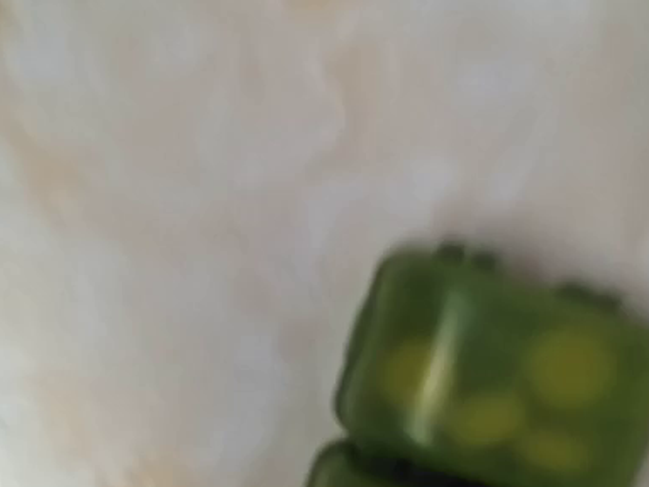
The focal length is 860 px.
Q1. Work out how far pixel (631, 72) is from the camera's viewpoint.
A) 2.7 in
B) 9.9 in
C) 5.2 in
D) 1.4 in
A1. C

Q2. Can you tell if pixel (265, 374) is more than 2.2 in away from the camera?
A) No
B) Yes
A2. B

Q3. What's the z-distance of pixel (124, 459) from the camera?
A) 4.9 in
B) 9.2 in
A3. A

Q4. What's the camera depth reading for pixel (56, 173)?
A) 14.2 in
B) 5.1 in
C) 8.5 in
A4. B

Q5. I want to know how far pixel (232, 486) is from the camera.
A) 9.1 in
B) 4.9 in
A5. B

Q6. What's the distance to pixel (94, 201) from the camera position?
A) 5.1 in
B) 1.2 in
C) 2.4 in
A6. A

Q7. What is the distance between the camera and pixel (192, 433)?
A) 7.4 in
B) 5.0 in
A7. B

